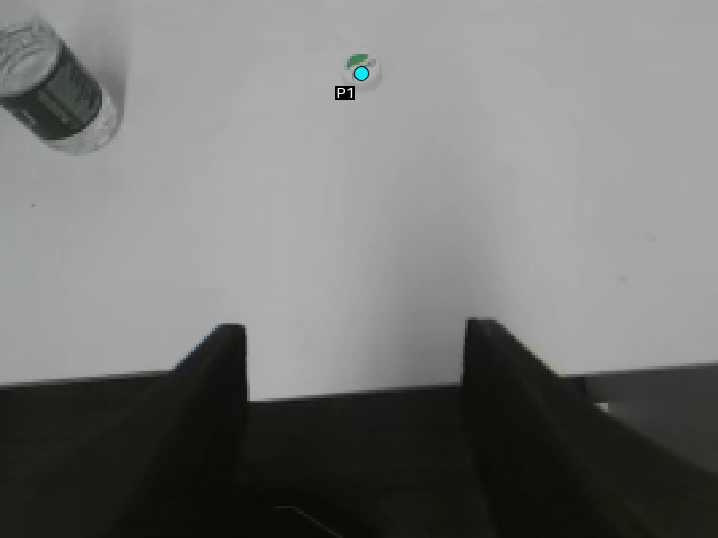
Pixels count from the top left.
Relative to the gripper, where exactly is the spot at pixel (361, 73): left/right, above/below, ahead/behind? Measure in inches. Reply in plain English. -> Roughly 0 inches to the right, 1 inch up and 13 inches forward.
